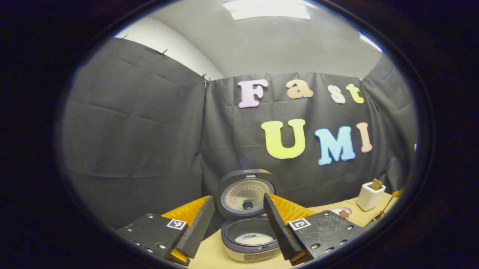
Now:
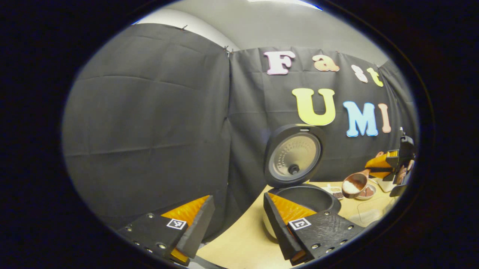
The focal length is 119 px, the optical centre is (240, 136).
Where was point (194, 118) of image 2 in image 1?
[166, 152]
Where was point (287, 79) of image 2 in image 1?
[257, 111]
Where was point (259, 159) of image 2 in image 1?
hidden
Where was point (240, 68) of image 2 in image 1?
[214, 100]
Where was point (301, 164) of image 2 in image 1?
[254, 202]
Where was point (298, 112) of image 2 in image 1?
[266, 147]
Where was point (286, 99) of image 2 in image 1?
[255, 134]
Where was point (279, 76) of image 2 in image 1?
[250, 109]
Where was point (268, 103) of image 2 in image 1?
[237, 138]
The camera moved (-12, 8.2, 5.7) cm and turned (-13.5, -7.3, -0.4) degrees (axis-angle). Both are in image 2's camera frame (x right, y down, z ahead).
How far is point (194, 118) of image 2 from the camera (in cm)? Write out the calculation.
Same point in image 1: (166, 152)
Lens distortion: too large to triangulate
Estimated depth ≈ 71.6 cm
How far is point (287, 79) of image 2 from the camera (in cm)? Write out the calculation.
Same point in image 1: (257, 111)
Lens distortion: too large to triangulate
Estimated depth ≈ 83.4 cm
